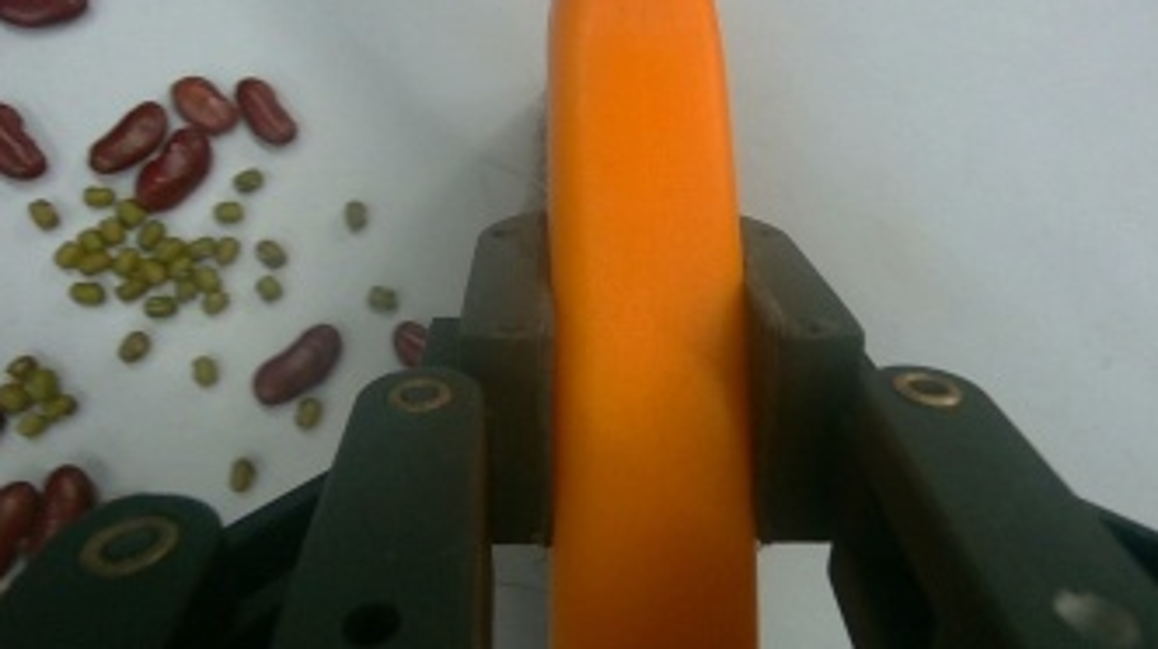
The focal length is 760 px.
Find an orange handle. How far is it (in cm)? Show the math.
Position in the image: (650, 546)
Edges: (553, 286), (741, 285)
Apparent span = sqrt((741 - 553)^2 + (286 - 285)^2) = 188 px
Physical span: about 1.9 cm
Distance = focal length * physical span / apparent span = 760 * 1.9 / 188 = 7.7 cm
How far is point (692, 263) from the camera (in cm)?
7.3
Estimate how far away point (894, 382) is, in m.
0.071
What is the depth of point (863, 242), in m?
0.178
